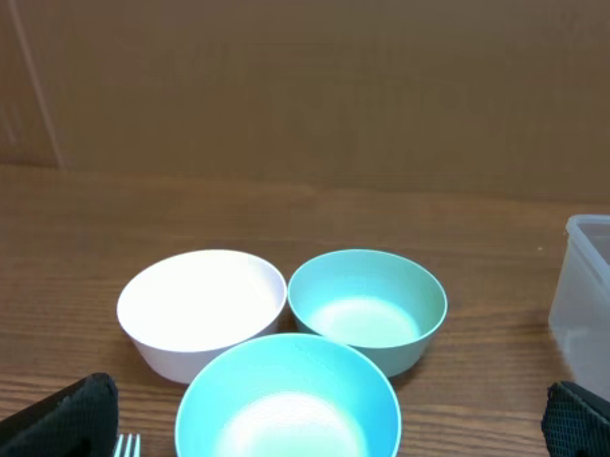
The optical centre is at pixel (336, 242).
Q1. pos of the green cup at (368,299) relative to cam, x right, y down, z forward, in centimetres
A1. [2.9, 5.0, 38.6]

